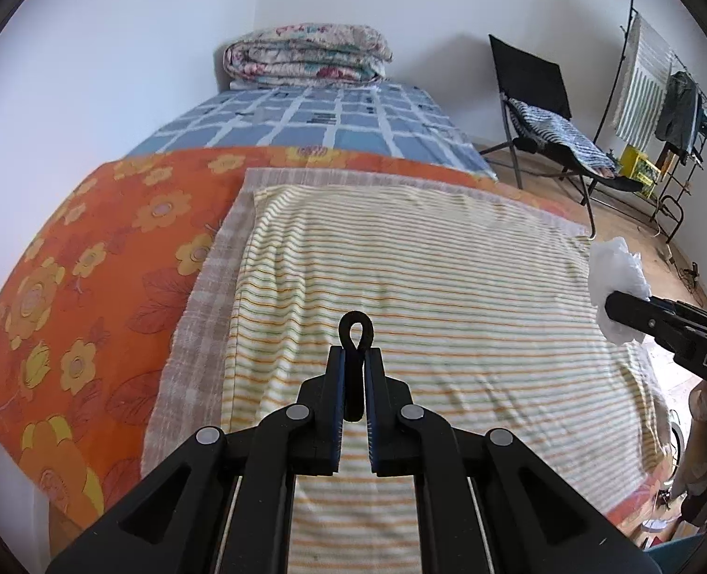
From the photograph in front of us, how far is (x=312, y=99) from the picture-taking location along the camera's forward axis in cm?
88.4

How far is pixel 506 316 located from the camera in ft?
0.92

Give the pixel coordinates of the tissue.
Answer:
(616, 275)

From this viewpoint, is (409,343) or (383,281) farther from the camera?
(383,281)

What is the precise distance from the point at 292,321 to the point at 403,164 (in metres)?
0.39

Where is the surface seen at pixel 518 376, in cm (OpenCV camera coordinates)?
(15.9, 8.6, 23.7)

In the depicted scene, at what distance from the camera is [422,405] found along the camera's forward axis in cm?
21.3

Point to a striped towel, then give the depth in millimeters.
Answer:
[422, 278], 300 millimeters

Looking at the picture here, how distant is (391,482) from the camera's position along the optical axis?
6.78 inches

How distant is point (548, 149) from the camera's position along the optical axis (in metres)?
0.79

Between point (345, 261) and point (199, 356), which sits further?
point (345, 261)

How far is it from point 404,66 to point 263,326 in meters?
1.72

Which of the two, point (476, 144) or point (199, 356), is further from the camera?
point (476, 144)

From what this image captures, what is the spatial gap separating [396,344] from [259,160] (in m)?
0.41

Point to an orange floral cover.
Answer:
(94, 267)

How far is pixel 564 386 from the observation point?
232 millimetres

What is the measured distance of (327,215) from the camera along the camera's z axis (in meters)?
0.35

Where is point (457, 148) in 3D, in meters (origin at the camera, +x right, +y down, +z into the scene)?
(0.276, -0.365, 0.666)

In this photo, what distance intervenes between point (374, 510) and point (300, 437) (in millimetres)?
147

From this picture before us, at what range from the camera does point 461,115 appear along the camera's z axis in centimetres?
148.5
